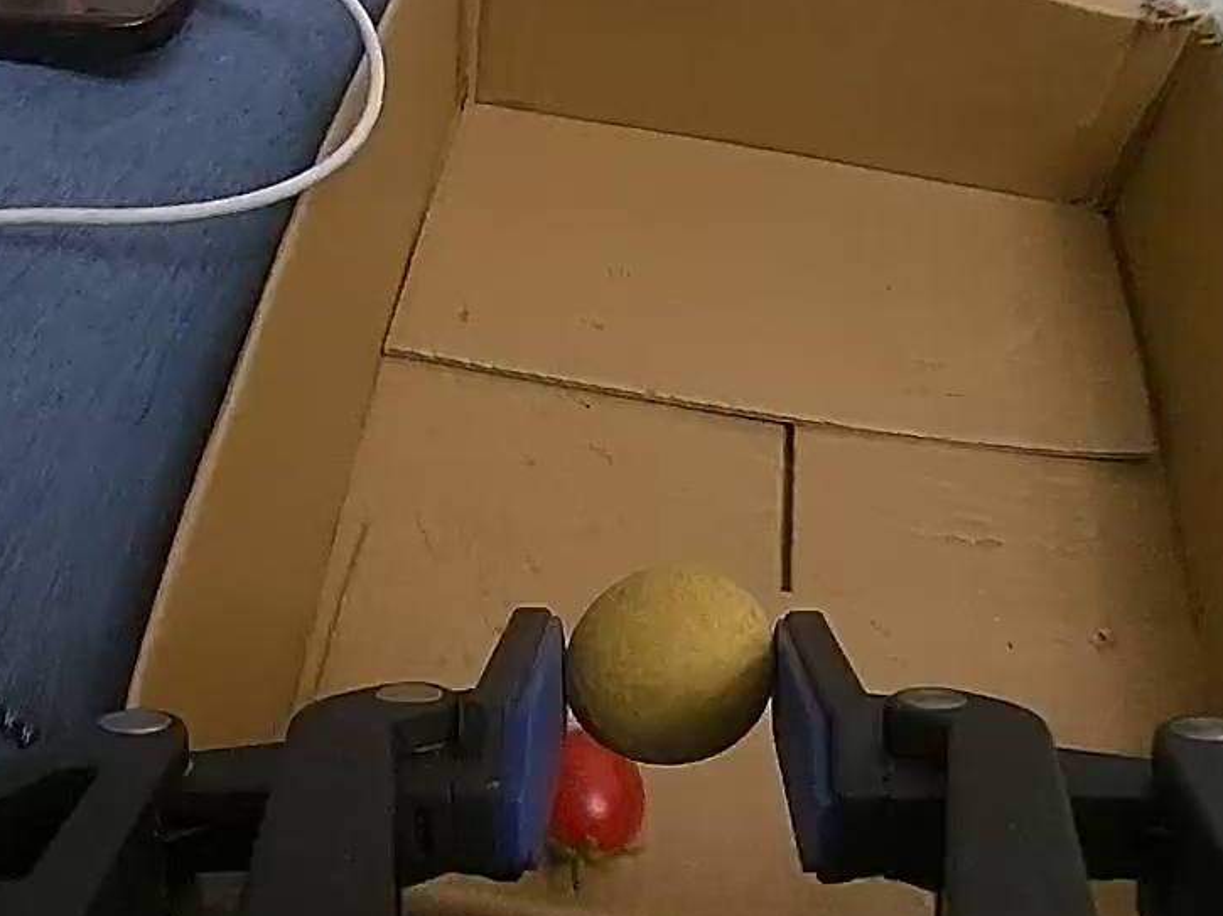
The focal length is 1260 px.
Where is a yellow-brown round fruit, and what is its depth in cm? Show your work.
Location: (675, 645)
Opposite edges: (669, 569), (669, 763)
Span in pixels = 763 - 569 = 194 px
Physical span ~ 2.2 cm
Depth = focal length * physical span / span in pixels = 1260 * 2.2 / 194 = 14.3 cm
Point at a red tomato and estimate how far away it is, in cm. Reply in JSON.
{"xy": [601, 829], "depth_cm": 28.8}
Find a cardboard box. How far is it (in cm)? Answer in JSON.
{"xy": [891, 287], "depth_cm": 45.7}
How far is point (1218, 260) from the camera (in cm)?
39.9
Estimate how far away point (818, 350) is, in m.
0.433
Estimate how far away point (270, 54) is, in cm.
31.8
